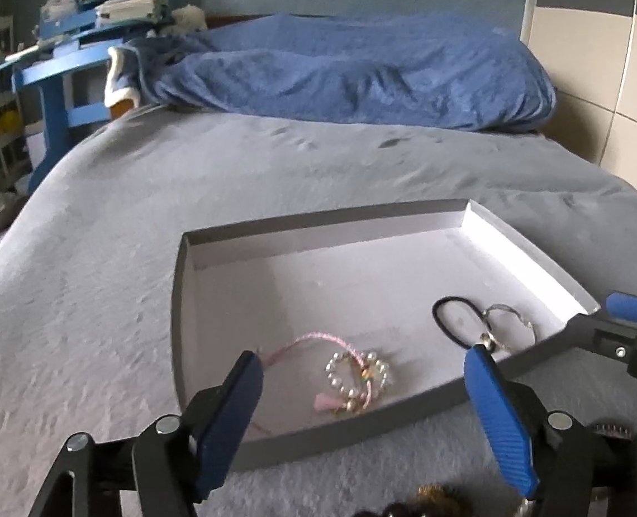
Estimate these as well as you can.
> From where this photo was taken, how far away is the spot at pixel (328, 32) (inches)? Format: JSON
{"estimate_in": 38.4}
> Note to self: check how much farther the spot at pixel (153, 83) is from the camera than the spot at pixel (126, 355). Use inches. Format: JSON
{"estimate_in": 23.2}
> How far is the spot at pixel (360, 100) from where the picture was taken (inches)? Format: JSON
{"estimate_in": 34.9}
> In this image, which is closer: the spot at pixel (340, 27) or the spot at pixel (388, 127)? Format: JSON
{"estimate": "spot at pixel (388, 127)"}
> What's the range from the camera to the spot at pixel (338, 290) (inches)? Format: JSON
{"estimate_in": 10.7}
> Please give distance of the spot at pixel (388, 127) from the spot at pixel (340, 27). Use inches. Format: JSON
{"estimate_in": 19.5}
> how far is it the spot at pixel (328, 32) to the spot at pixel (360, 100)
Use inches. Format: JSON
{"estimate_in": 13.4}
